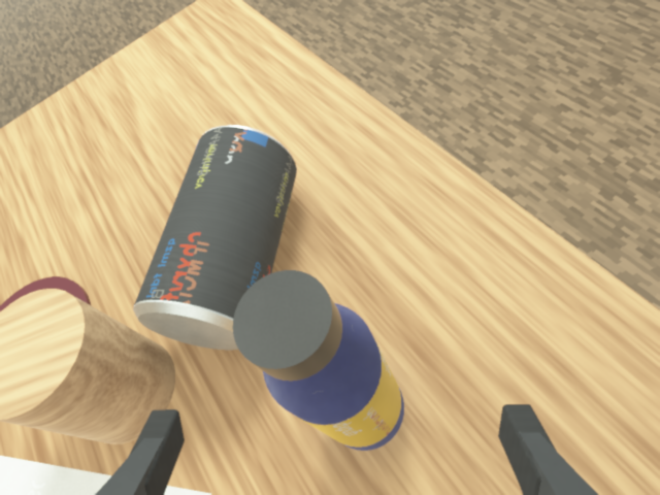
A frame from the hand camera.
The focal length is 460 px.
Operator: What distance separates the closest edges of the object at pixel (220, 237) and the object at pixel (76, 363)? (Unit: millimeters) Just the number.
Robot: 7
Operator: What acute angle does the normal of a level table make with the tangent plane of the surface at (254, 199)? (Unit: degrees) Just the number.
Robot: 39
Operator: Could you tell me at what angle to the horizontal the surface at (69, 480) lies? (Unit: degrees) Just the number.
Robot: 0
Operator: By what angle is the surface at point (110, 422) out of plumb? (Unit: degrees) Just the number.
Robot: 0
